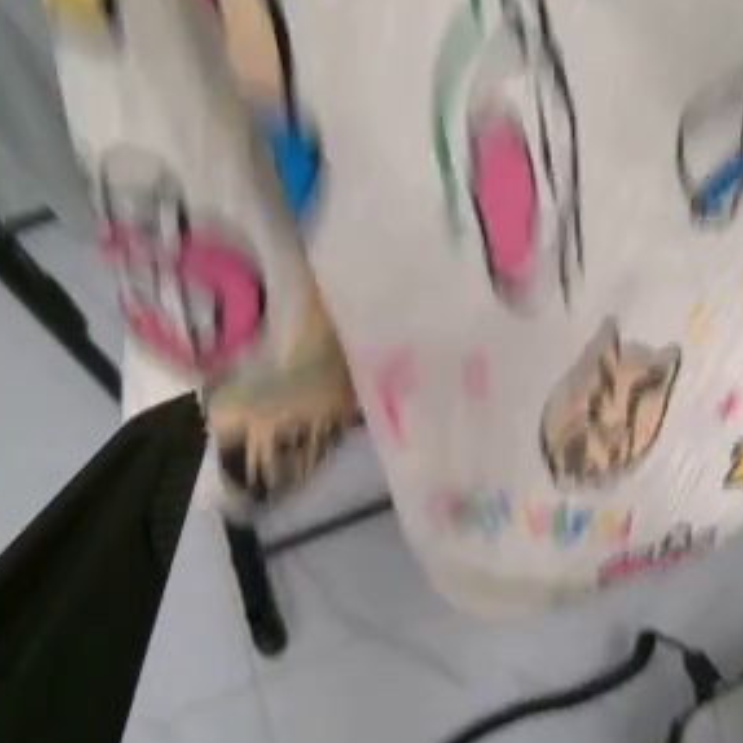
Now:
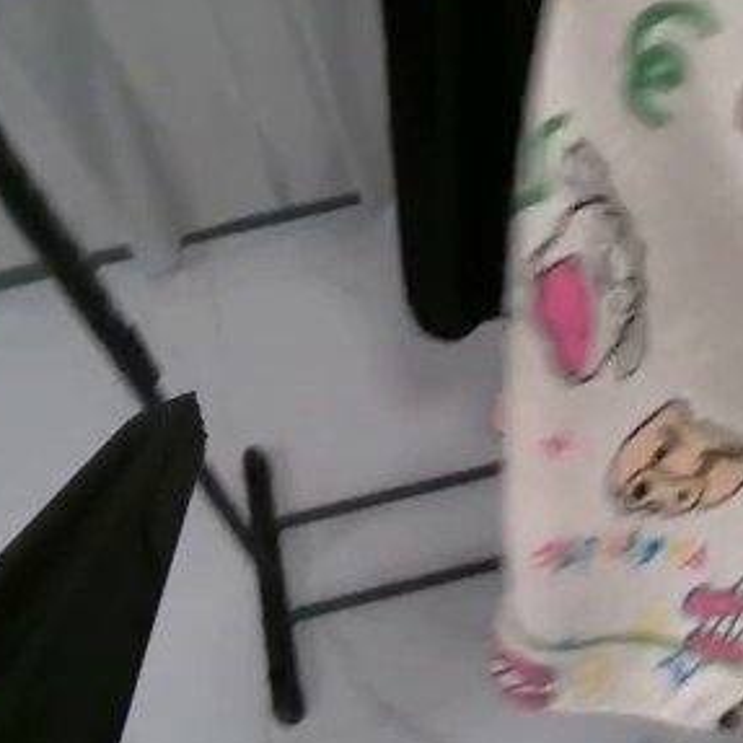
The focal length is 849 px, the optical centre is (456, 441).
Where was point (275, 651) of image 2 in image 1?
[251, 589]
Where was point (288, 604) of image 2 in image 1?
[259, 544]
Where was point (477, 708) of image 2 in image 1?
[452, 615]
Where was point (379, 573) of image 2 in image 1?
[342, 500]
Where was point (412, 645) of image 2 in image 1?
[383, 565]
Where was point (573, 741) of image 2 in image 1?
[547, 635]
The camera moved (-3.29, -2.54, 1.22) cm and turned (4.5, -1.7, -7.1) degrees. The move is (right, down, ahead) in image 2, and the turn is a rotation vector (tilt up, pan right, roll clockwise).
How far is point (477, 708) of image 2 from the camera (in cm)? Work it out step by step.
In image 1: (452, 615)
Lens distortion: small
With the camera's turn undone = (452, 615) rotated by (-4.5, 1.7, 7.1) degrees = (451, 685)
Disparity in x = 451 − 477 = -26 px
Pixels from centre = 451 − 456 = -5 px
Depth = (focal length × move right − pixels from centre × move ahead) ÷ disparity = (849 × (-3.29) − (-5) × 1.22) ÷ (-26) = (-2793.21 − (-6.1)) ÷ (-26) = -2787.11 ÷ (-26) = 107.2 cm
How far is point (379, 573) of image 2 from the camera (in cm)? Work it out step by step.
In image 1: (342, 500)
Lens distortion: small
With the camera's turn undone = (342, 500) rotated by (-4.5, 1.7, 7.1) degrees = (356, 554)
Disparity in x = 356 − 379 = -23 px
Pixels from centre = 356 − 456 = -100 px
Depth = (focal length × move right − pixels from centre × move ahead) ÷ disparity = (849 × (-3.29) − (-100) × 1.22) ÷ (-23) = (-2793.21 − (-122)) ÷ (-23) = -2671.21 ÷ (-23) = 116.1 cm
